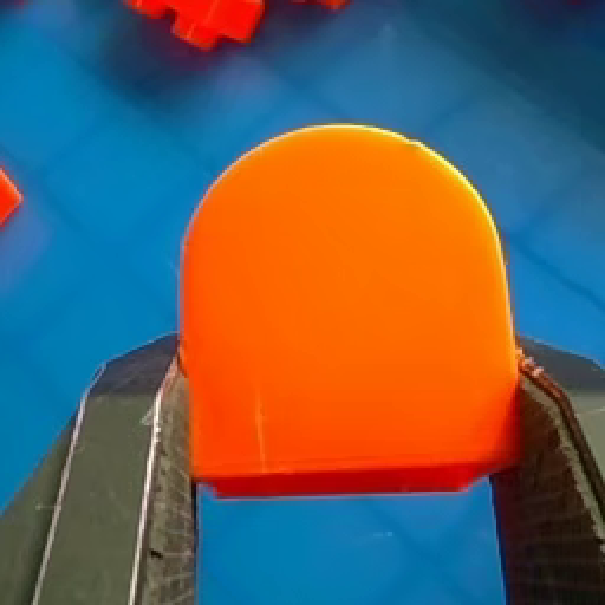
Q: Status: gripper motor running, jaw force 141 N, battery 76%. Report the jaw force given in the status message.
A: The jaw force is 141 N.
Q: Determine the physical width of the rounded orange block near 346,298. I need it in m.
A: approx. 0.032 meters
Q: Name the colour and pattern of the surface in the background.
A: Blue with faint crossing lines
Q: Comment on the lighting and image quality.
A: The light is bright enough to give the held piece a yellowish glow along its upper right edge, and the image looks a little soft with strongly saturated colours.
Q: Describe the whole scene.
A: A gripper with two dark, angled jaws holds a bright orange piece with a rounded top and a flat bottom edge. Below it is a blue surface with faint crossing lines. A few red-orange pieces, some with notched outlines, are partly visible along the top and left edges.
